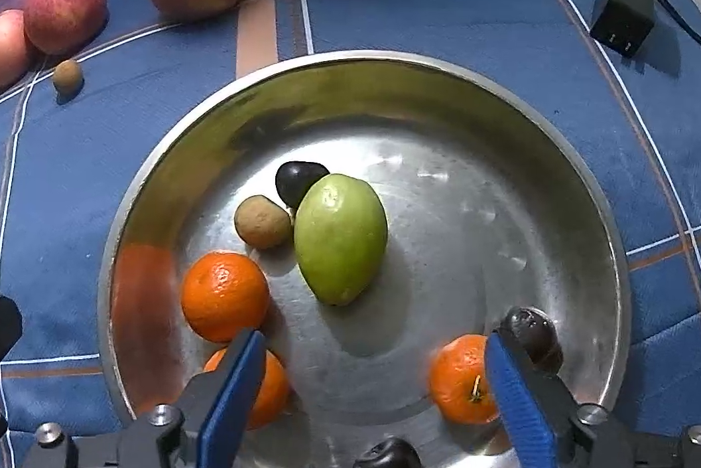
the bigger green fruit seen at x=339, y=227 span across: 0.037m.
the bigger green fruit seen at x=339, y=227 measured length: 0.052m.
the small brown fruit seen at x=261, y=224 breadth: 0.026m.
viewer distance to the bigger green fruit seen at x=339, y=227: 0.155m.
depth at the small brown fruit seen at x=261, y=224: 0.172m.
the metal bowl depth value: 0.191m.
